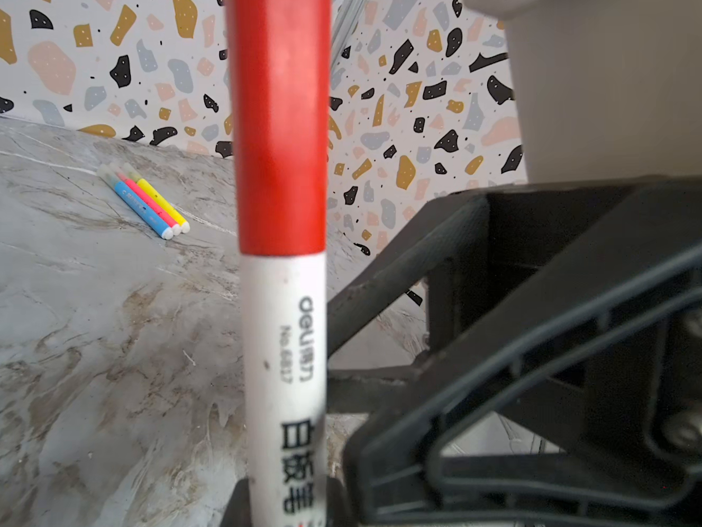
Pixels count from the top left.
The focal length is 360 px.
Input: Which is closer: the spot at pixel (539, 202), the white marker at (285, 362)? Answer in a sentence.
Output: That's the white marker at (285, 362).
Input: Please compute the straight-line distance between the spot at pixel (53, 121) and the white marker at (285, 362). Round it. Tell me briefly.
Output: roughly 64 cm
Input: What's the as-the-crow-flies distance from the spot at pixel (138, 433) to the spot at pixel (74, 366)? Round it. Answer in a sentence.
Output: The distance is about 7 cm.
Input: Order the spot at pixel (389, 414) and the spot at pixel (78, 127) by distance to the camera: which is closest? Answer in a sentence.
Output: The spot at pixel (389, 414) sits closer.
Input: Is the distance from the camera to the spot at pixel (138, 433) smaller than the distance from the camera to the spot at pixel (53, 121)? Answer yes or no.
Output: yes
